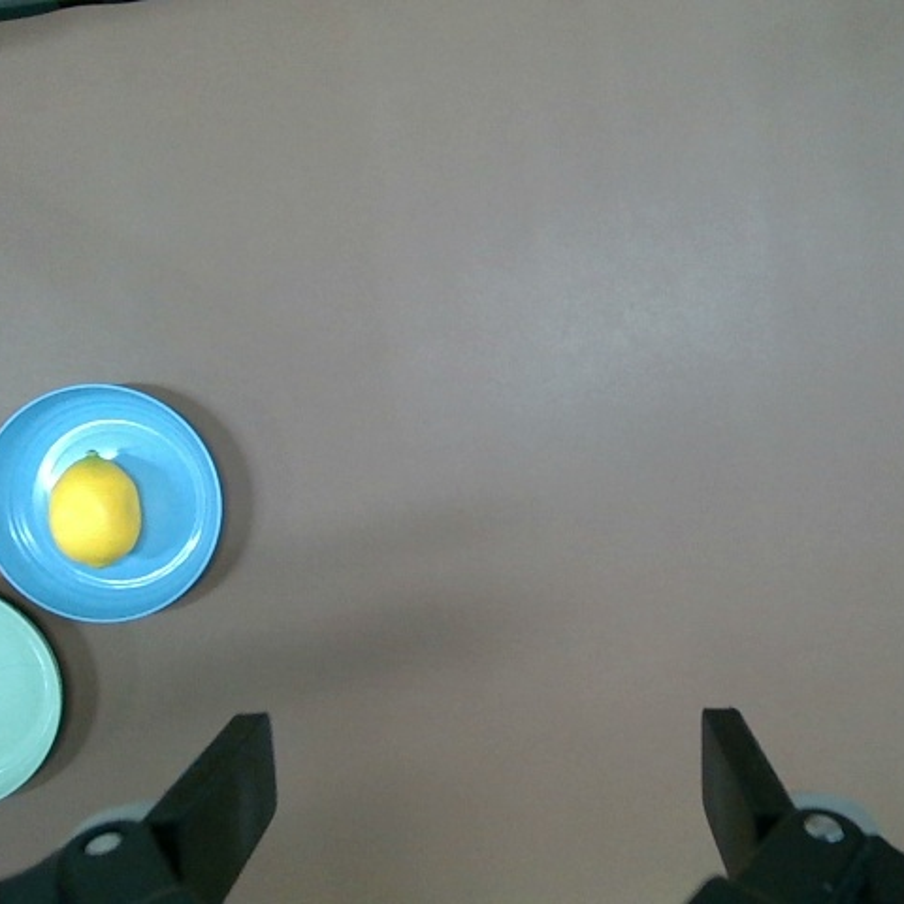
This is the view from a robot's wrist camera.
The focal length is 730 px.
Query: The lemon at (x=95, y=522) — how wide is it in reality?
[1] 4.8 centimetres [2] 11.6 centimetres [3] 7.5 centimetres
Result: 3
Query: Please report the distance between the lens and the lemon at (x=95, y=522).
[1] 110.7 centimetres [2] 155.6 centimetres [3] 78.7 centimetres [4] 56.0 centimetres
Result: 4
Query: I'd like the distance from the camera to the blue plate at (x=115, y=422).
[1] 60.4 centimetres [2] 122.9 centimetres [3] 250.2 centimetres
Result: 1
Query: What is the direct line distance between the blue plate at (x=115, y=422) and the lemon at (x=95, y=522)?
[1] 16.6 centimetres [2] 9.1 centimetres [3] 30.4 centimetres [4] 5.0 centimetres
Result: 2
